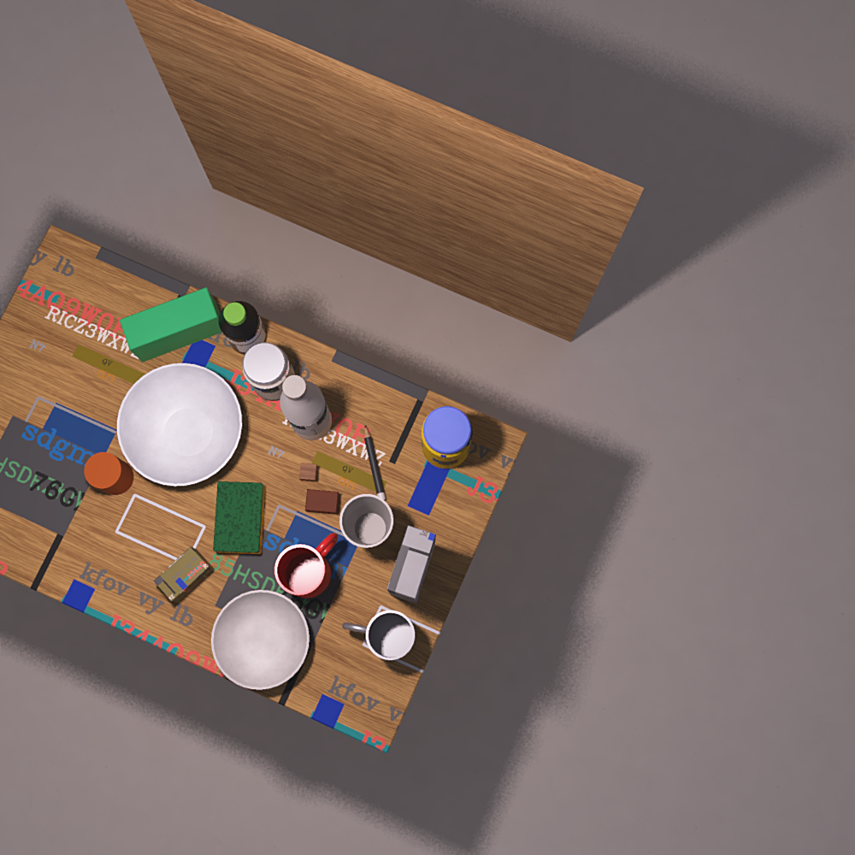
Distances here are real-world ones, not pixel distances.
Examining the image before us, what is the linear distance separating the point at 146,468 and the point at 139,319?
0.22 m

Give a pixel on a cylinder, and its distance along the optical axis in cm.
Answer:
(109, 474), 162.8 cm

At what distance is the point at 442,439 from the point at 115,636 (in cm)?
100.8

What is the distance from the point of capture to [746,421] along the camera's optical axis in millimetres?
2342

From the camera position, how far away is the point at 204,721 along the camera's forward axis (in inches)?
87.86

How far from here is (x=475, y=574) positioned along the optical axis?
228.4 cm

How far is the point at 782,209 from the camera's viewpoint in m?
2.42

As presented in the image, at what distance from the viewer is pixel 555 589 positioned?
7.476 feet

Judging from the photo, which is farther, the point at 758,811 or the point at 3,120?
the point at 3,120

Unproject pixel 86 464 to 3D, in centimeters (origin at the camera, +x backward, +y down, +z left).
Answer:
(-163.1, 5.2, 48.1)

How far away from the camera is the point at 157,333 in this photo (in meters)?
1.66

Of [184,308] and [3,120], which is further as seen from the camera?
[3,120]

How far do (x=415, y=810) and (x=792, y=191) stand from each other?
4.845ft

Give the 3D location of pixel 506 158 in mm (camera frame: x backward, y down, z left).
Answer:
(-1671, -389, -114)

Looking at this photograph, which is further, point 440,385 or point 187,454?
point 440,385

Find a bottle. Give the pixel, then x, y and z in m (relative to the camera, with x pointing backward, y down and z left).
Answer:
(305,408), at (-1.547, -0.026, 0.163)

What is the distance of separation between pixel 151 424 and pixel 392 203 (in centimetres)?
62.6

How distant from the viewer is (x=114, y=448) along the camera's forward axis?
1709 mm

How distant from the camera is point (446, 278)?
7.625 feet
